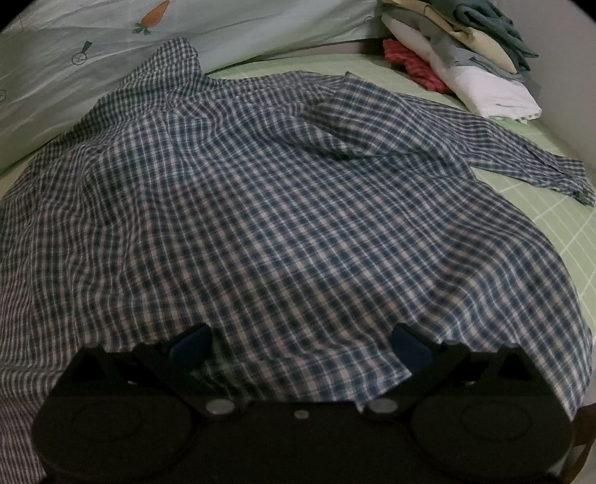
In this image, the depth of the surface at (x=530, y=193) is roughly 23.8 centimeters.
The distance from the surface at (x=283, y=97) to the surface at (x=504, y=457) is 37.1 centimeters.
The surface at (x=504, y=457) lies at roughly 3.3 centimeters from the camera.
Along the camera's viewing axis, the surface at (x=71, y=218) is 19.7 centimeters out.
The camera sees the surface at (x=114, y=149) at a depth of 23.6 centimeters.
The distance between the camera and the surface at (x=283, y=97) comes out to 30.4 centimeters.
